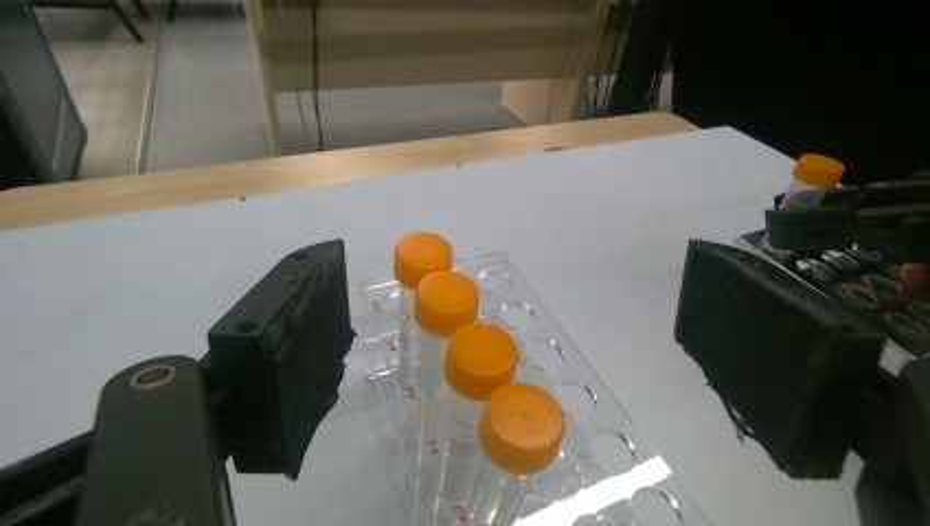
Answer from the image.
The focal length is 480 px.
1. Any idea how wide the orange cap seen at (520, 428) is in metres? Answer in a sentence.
I'd put it at 0.019 m.
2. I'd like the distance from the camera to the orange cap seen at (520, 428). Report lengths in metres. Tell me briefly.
Maybe 0.118 m.
